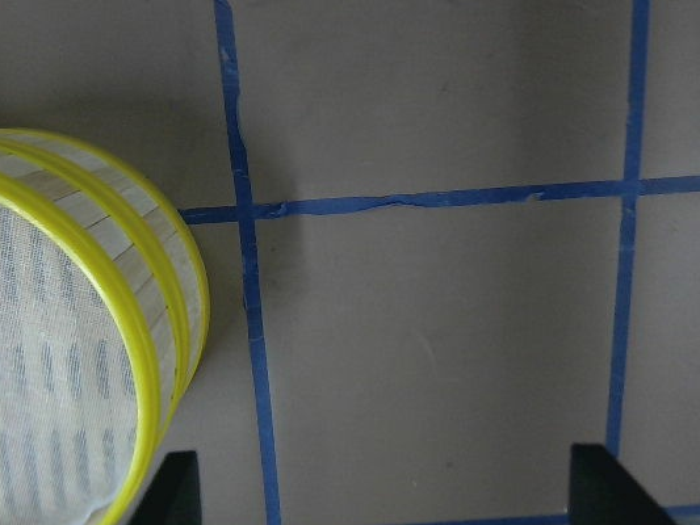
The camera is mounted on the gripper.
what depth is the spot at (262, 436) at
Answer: 41.5 cm.
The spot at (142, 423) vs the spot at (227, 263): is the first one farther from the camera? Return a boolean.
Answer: False
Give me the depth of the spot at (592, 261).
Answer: 38.8 cm.
